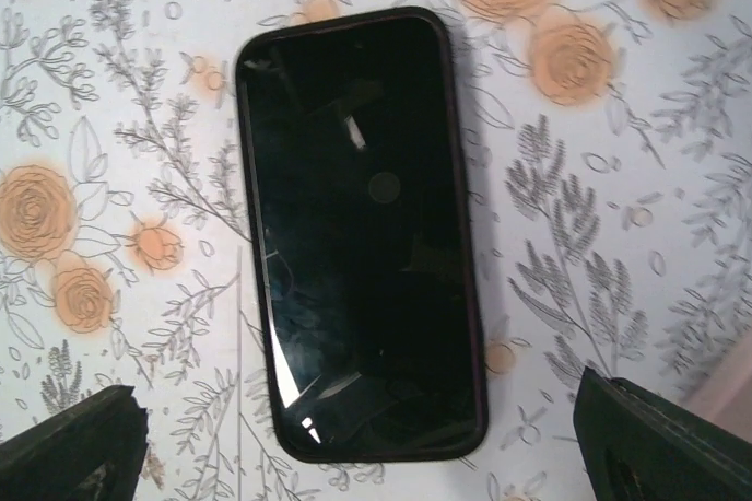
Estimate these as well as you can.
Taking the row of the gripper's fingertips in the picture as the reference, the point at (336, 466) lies below it.
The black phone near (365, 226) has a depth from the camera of 16 centimetres.
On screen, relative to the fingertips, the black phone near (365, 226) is higher.
